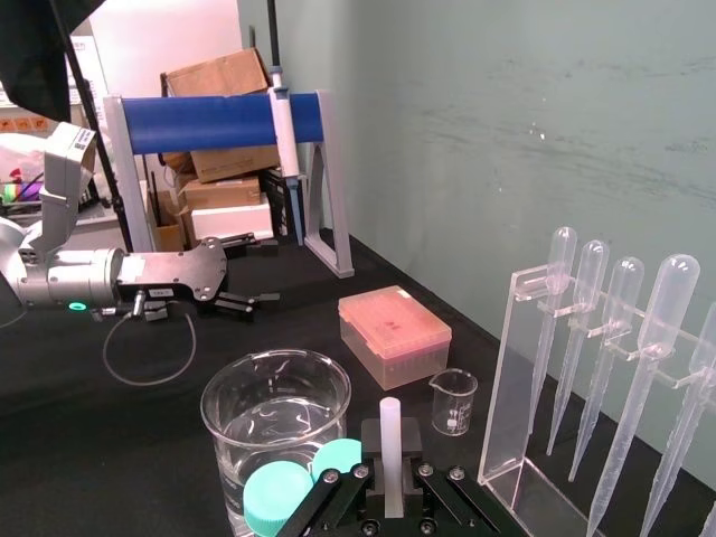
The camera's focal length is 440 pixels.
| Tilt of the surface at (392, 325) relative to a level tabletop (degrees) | 2 deg |
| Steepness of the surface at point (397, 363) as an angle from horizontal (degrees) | 88 deg |
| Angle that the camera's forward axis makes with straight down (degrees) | 65 deg |
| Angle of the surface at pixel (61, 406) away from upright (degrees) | 90 deg |
